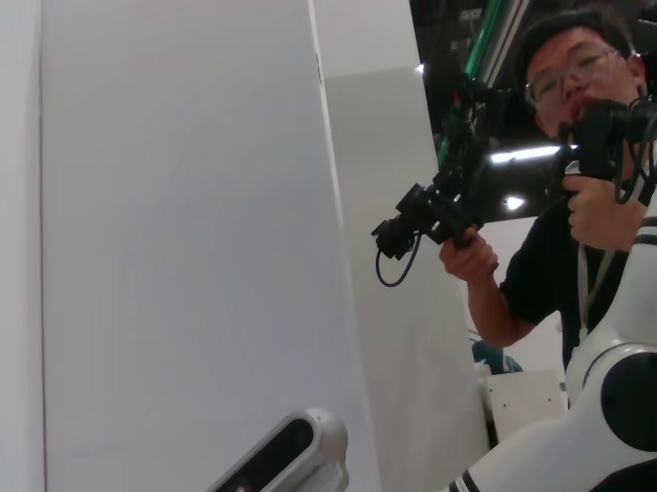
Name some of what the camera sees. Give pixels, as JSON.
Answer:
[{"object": "person", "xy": [576, 205]}]

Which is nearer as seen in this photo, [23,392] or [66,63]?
[23,392]

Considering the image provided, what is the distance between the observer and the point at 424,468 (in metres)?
2.099

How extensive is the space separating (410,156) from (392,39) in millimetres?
516

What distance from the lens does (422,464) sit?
2.102 metres

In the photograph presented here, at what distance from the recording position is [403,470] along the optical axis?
209.8 cm

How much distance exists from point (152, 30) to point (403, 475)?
170.0 cm

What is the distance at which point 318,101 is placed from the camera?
0.845 meters

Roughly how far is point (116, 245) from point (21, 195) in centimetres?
12.5

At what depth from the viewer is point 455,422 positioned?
2135 mm

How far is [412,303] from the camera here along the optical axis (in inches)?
88.31

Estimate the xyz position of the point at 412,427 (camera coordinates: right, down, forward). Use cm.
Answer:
(30.6, 61.0, 213.1)

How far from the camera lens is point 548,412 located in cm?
206.8

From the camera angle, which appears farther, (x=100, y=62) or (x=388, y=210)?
(x=388, y=210)

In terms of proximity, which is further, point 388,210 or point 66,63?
point 388,210

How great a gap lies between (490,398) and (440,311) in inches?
13.31

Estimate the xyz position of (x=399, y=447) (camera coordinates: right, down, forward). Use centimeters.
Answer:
(26.3, 67.1, 211.6)

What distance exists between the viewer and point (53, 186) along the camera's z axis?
2.668ft
